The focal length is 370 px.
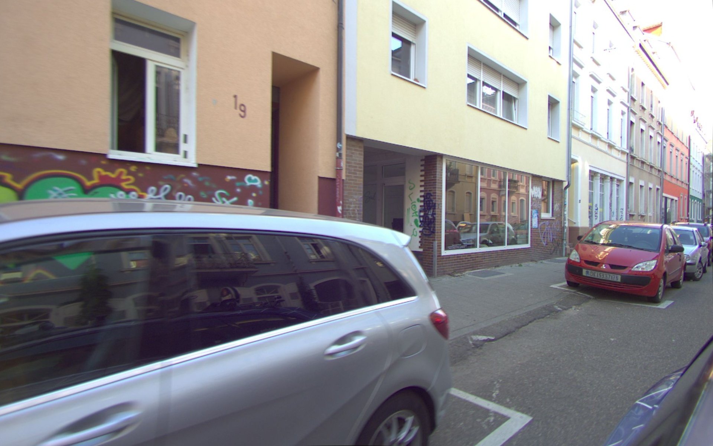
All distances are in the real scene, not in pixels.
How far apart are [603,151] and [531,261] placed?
9.32 metres

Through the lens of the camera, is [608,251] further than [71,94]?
Yes

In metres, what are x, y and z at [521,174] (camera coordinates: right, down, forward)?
(5.74, -1.43, 12.47)

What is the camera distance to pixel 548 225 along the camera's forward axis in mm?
13031

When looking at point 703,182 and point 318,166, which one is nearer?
point 318,166

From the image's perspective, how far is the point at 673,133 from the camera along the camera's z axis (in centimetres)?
2901

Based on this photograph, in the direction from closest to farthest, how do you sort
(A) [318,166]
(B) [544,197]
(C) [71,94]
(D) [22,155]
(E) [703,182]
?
(D) [22,155]
(C) [71,94]
(A) [318,166]
(B) [544,197]
(E) [703,182]

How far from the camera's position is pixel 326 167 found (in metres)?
6.28

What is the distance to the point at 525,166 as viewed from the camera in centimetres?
1138

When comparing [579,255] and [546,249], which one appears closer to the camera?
[579,255]

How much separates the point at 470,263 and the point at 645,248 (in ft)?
11.9

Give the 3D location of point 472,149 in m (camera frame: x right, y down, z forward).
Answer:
(3.07, -1.69, 9.35)

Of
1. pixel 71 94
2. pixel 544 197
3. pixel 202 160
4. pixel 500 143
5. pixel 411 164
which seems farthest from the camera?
pixel 544 197

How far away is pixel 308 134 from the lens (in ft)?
21.1

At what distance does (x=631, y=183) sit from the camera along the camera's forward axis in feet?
67.1

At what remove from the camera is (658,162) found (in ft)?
81.1

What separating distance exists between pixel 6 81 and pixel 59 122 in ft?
1.73

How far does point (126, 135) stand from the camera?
356 inches

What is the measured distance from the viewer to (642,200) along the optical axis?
73.4 ft

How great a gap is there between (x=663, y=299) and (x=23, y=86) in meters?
10.3

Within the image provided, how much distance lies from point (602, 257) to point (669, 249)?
1332 millimetres

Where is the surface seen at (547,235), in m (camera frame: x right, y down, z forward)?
(6.89, 0.55, 13.00)

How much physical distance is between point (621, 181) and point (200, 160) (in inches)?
909
